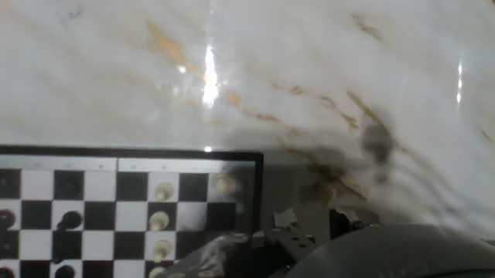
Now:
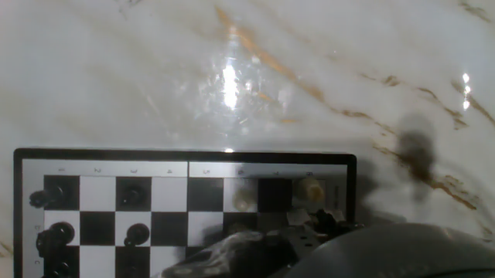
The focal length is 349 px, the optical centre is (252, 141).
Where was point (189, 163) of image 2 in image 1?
[118, 159]
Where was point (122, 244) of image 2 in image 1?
[57, 228]
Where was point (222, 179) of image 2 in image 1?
[147, 173]
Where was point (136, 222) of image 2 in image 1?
[70, 209]
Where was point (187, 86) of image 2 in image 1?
[119, 91]
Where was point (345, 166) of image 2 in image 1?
[254, 162]
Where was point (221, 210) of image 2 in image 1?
[146, 200]
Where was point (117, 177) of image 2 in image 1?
[55, 171]
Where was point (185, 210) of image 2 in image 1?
[113, 200]
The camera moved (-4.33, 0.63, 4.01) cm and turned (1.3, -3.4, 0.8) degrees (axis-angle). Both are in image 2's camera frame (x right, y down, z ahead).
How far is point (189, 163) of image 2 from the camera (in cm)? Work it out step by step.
Same point in image 1: (118, 159)
Lens distortion: small
Corrected for the turn = (118, 159) rotated by (-1.3, 3.4, -0.8) degrees = (141, 168)
Parallax in x = 141 - 189 = -48 px
Pixels from centre = 141 - 252 = -111 px
Depth = (focal length · move right - pixels from centre · move ahead) / parallax = (349 · (-4.33) - (-111) · 4.01) / (-48) = (-1511.17 - (-445.11)) / (-48) = -1066.06 / (-48) = 22.2 cm
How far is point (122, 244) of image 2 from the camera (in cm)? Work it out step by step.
Same point in image 1: (57, 228)
Lens distortion: small
Corrected for the turn = (57, 228) rotated by (-1.3, 3.4, -0.8) degrees = (84, 236)
Parallax in x = 84 - 122 = -38 px
Pixels from centre = 84 - 252 = -168 px
Depth = (focal length · move right - pixels from centre · move ahead) / parallax = (349 · (-4.33) - (-168) · 4.01) / (-38) = (-1511.17 - (-673.68)) / (-38) = -837.49 / (-38) = 22.0 cm
